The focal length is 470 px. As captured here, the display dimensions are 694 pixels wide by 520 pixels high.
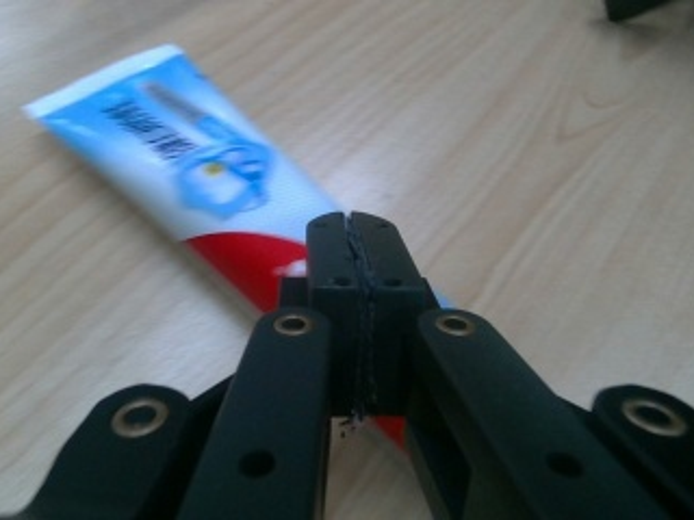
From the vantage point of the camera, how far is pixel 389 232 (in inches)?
4.15

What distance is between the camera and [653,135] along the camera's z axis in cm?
21.3

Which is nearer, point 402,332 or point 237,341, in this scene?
point 402,332

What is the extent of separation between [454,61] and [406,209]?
8.4cm

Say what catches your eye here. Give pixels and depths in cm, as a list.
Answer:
- tube [185,163]: 13.6 cm

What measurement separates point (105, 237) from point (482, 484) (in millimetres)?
135

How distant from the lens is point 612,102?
21.8 centimetres

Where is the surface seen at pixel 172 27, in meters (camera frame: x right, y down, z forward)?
(-0.073, -0.098, 0.192)

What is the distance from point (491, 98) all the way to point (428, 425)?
167 mm

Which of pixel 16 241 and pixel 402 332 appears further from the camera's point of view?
pixel 16 241

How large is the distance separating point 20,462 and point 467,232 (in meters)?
0.153

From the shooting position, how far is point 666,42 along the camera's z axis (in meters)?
0.246

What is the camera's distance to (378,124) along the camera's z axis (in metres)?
0.188

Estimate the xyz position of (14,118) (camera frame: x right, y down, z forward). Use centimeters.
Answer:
(-11.9, -5.1, 16.0)

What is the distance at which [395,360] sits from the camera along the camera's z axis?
0.283 ft

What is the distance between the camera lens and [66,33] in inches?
7.12

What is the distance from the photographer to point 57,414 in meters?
0.123
